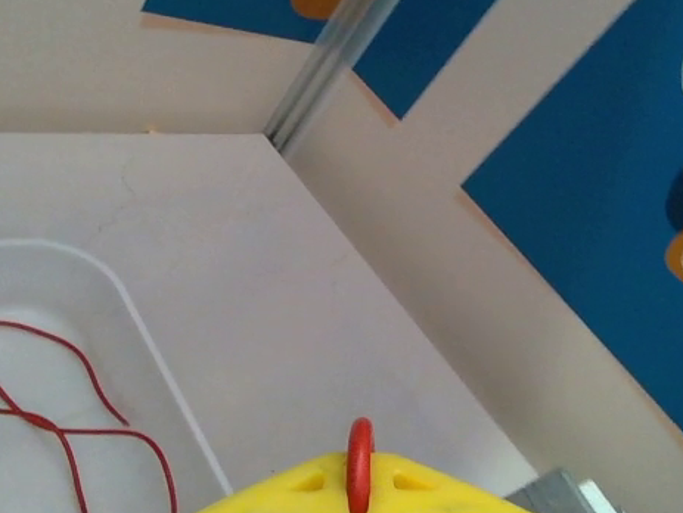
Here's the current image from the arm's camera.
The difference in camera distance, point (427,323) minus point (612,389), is 11.6 centimeters.
